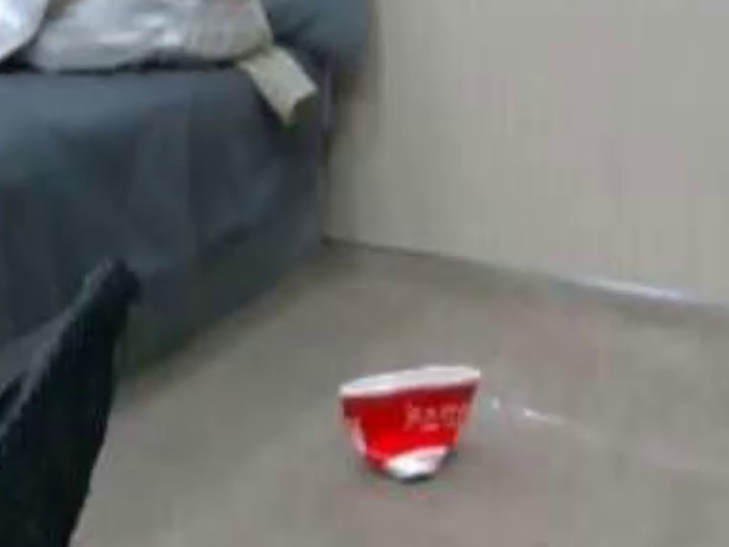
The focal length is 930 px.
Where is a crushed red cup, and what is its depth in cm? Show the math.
Pixel: (403, 414)
Edges: (352, 434), (468, 415)
Apparent size = sqrt((468 - 352)**2 + (434 - 415)**2) = 118 px
Physical size ~ 13.3 cm
Depth = focal length * physical size / apparent size = 930 * 13.3 / 118 = 104.8 cm
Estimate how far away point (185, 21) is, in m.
1.281
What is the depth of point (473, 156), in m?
1.582
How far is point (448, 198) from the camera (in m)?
1.614
